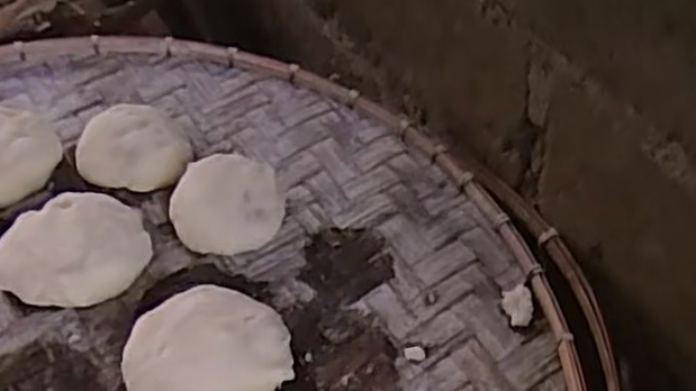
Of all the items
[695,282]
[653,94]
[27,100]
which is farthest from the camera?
[27,100]

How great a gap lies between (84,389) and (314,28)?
0.473 metres

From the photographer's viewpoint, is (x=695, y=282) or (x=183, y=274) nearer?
(x=695, y=282)

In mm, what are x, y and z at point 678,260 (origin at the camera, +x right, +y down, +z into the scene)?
(222, 44, 501)

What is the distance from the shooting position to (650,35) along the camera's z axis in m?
0.421

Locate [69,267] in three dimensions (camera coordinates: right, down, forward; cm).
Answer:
(-18.9, 4.9, 56.5)

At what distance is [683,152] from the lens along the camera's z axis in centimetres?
44.3

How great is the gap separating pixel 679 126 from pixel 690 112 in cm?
1.5

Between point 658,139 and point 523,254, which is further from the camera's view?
point 523,254

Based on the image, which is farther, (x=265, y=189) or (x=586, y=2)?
(x=265, y=189)

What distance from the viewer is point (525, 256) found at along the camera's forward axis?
61.5 centimetres

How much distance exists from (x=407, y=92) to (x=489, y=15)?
8.03 inches

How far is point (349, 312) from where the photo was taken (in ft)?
1.932

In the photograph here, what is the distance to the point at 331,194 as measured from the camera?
2.163 feet

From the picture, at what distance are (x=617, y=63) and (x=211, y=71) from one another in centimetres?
40.3

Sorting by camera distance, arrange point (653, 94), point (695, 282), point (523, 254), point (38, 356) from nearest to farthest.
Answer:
point (653, 94) → point (695, 282) → point (38, 356) → point (523, 254)

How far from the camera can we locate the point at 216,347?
1.715 ft

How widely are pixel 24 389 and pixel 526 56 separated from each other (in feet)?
1.329

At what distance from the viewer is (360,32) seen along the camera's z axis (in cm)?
76.7

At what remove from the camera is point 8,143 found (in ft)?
2.036

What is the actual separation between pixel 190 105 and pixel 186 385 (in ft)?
0.956

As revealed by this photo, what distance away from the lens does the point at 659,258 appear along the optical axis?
519mm

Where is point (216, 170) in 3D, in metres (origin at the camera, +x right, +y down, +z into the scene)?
(-0.101, -0.020, 0.626)
